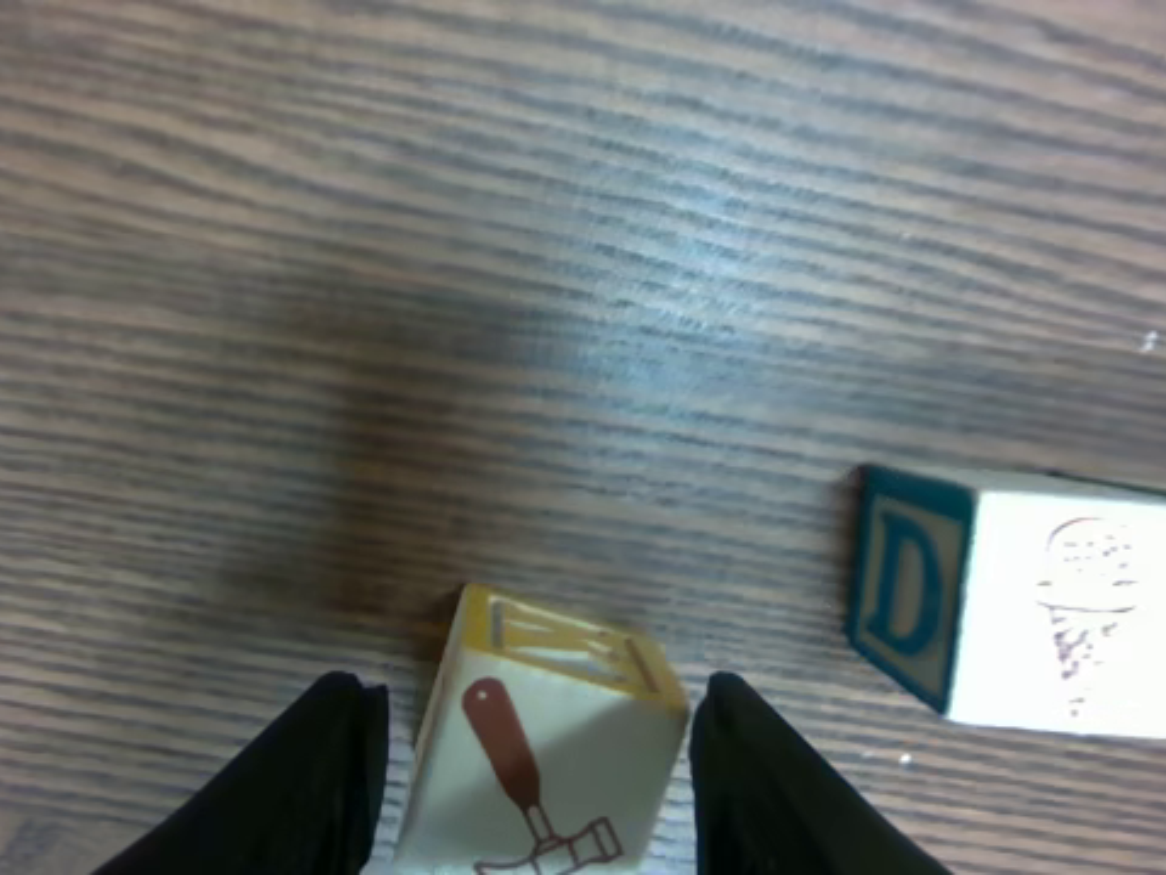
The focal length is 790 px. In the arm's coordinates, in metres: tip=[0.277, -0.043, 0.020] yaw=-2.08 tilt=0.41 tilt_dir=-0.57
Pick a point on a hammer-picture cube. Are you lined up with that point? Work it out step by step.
Hammer-picture cube: at (555, 718)
Where the gripper would land: (505, 718)
Error right in the image ≈ 0.005 m
Error up in the image ≈ 0.005 m
Image right, in the arm's axes = (cos(yaw), sin(yaw)) = (cos(-2.08), sin(-2.08)) = (-0.487, -0.873)
Image up, in the arm's axes = (-sin(yaw), cos(yaw)) = (0.873, -0.487)
Move = error right · image right + error up · image up = 0.005 · (-0.487, -0.873) + 0.005 · (0.873, -0.487) = (0.002, -0.007) m
Goal = tip + move = (0.277, -0.043) + (0.002, -0.007) = (0.279, -0.050) m
Length of the move = √(0.002² + (-0.007)²) = 0.007 m
Lined up (within 0.02 m)? 0.007 < 0.02, so yes
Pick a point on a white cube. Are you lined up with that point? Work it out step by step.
White cube: at (1031, 591)
Where the gripper would land: (505, 718)
Error right in the image ≈ 0.063 m
Error up in the image ≈ 0.016 m
Image right, in the arm's axes = (cos(yaw), sin(yaw)) = (cos(-2.08), sin(-2.08)) = (-0.487, -0.873)
Image up, in the arm's axes = (-sin(yaw), cos(yaw)) = (0.873, -0.487)
Move = error right · image right + error up · image up = 0.063 · (-0.487, -0.873) + 0.016 · (0.873, -0.487) = (-0.017, -0.063) m
Goal = tip + move = (0.277, -0.043) + (-0.017, -0.063) = (0.260, -0.106) m
Length of the move = √((-0.017)² + (-0.063)²) = 0.065 m
Lined up (within 0.02 m)? 0.065 ≥ 0.02, so no
